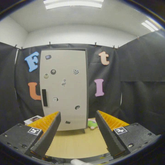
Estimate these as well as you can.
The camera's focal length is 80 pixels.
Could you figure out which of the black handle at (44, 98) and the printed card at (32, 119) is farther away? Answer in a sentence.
Between the black handle at (44, 98) and the printed card at (32, 119), the more distant from the lens is the printed card.

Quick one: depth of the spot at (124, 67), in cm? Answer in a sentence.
The camera sees the spot at (124, 67) at a depth of 111.4 centimeters.

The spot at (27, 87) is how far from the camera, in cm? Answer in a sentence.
Seen from the camera, the spot at (27, 87) lies at a depth of 91.9 centimeters.

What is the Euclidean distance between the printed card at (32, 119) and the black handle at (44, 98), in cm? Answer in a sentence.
The real-world distance between the printed card at (32, 119) and the black handle at (44, 98) is approximately 51.1 centimeters.

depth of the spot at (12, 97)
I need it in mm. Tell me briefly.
The depth of the spot at (12, 97) is 756 millimeters.

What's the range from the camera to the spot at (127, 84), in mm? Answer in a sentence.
Seen from the camera, the spot at (127, 84) lies at a depth of 1072 millimeters.

